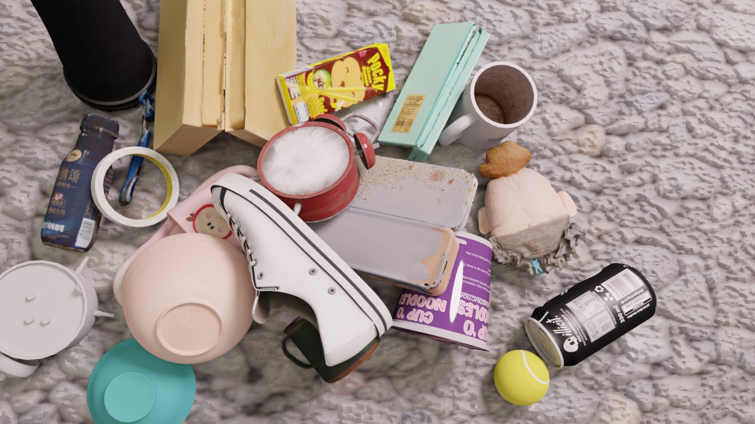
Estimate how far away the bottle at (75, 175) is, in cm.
63.2
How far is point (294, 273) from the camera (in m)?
0.52
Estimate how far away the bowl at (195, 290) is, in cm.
58.7
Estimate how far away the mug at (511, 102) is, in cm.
68.5
